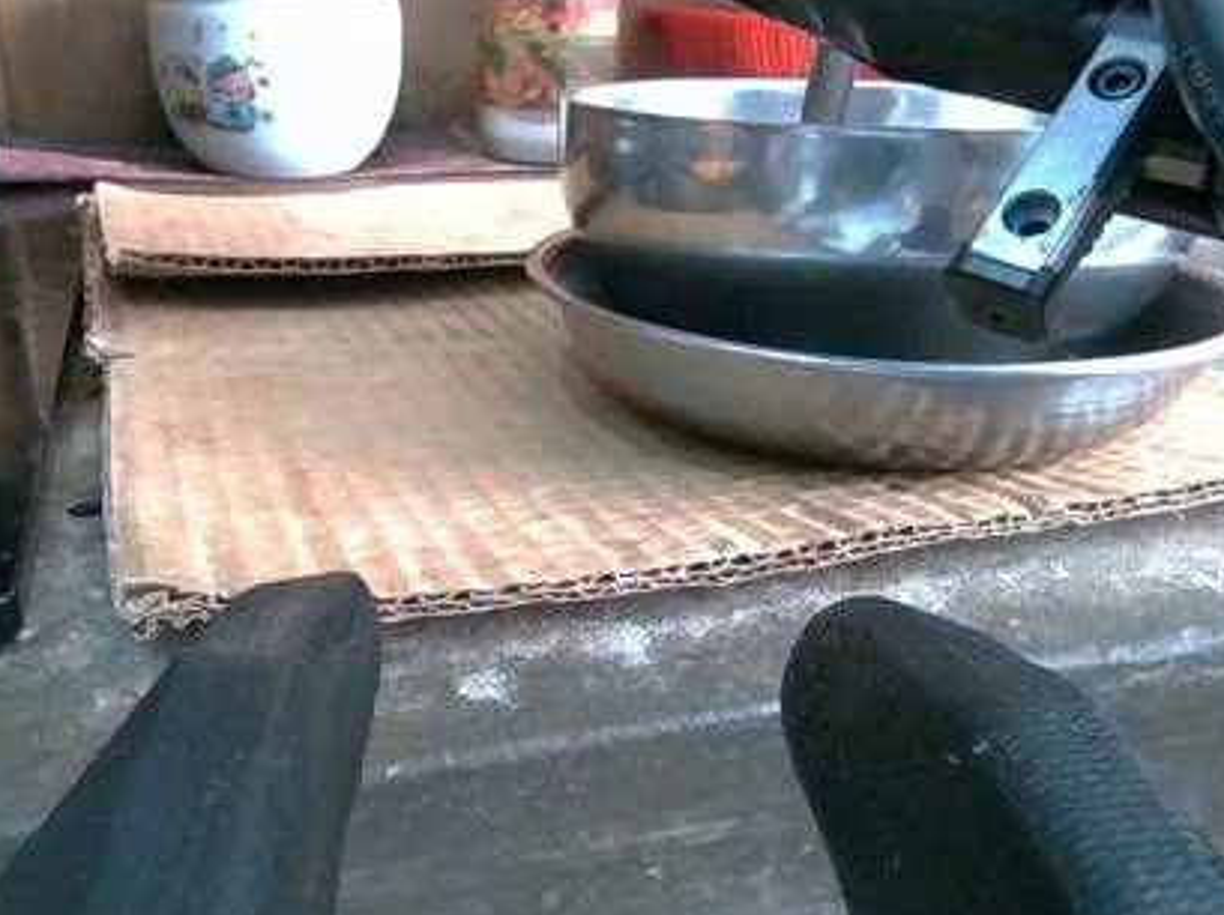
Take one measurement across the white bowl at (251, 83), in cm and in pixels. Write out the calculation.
Actual size ≈ 11.0 cm
Endpoints: (155, 82), (398, 86)
Apparent size = √((398 − 155)² + (86 − 82)²) = 243 px
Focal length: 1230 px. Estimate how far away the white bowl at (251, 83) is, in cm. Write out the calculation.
Distance from the camera = focal length × actual size ÷ apparent size = 1230 × 11.0 ÷ 243 = 55.7 cm
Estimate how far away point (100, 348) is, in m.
0.30
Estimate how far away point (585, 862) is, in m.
0.18
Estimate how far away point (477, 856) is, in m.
0.18
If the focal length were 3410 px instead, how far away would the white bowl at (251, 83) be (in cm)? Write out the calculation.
Distance from the camera = focal length × actual size ÷ apparent size = 3410 × 11.0 ÷ 243 = 154.4 cm
